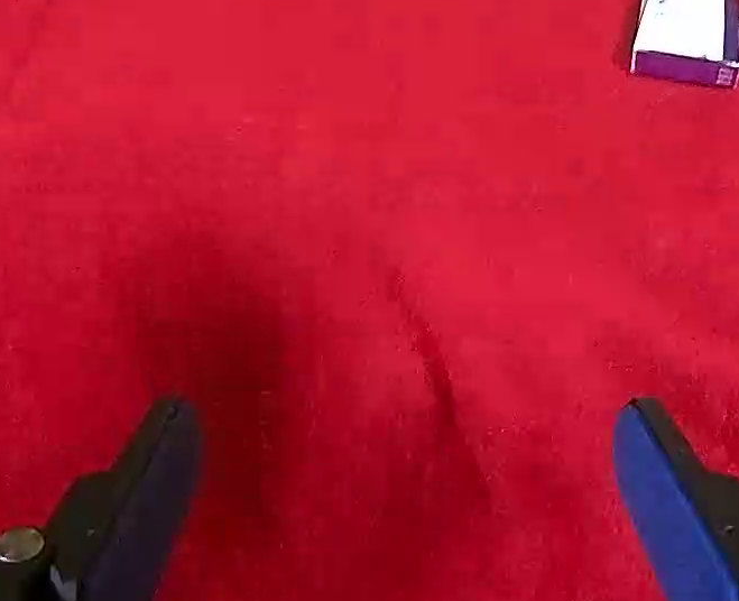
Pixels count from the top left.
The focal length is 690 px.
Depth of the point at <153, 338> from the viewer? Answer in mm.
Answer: about 246 millimetres
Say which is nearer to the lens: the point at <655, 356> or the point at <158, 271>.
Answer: the point at <655, 356>
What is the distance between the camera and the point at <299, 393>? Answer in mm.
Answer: about 228 millimetres
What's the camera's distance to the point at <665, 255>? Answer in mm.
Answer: about 224 millimetres
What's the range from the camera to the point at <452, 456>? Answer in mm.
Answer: about 212 millimetres
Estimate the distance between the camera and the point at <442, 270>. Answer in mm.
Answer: about 239 millimetres
